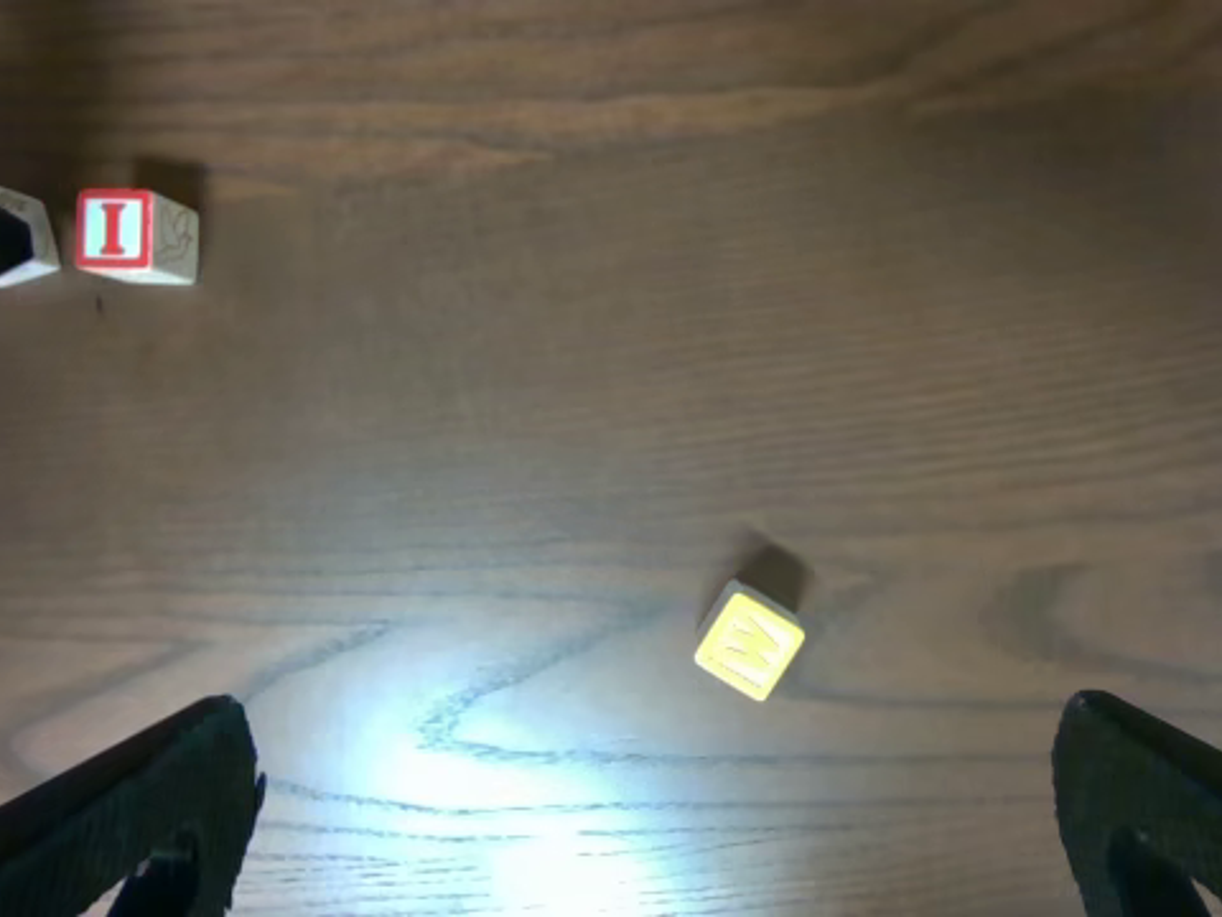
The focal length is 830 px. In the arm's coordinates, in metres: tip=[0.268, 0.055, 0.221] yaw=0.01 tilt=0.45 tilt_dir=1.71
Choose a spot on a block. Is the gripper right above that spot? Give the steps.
Block: pixel (133, 225)
Where the gripper would land: (681, 553)
Error right in the picture ~ -0.205 m
Error up in the picture ~ 0.122 m
Picture right, in the arm's axes = (cos(yaw), sin(yaw)) = (cos(0.01), sin(0.01)) = (1.000, 0.010)
Picture up, in the arm's axes = (-sin(yaw), cos(yaw)) = (-0.010, 1.000)
Move = error right * picture right + error up * picture up = -0.205 * (1.000, 0.010) + 0.122 * (-0.010, 1.000) = (-0.206, 0.120) m
Goal = tip + move = (0.268, 0.055) + (-0.206, 0.120) = (0.062, 0.175) m
Length of the move = sqrt((-0.206)**2 + 0.120**2) = 0.238 m
Lined up (within 0.02 m)? 0.238 >= 0.02, so no
